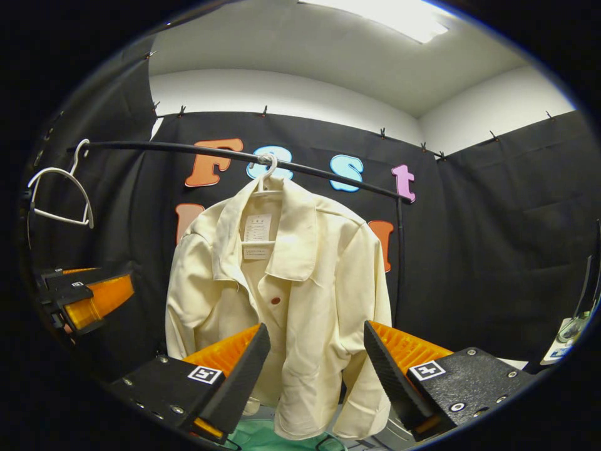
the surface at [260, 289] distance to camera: 12.2 in.
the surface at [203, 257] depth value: 12.9 in.
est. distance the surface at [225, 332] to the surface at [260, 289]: 4.9 in.
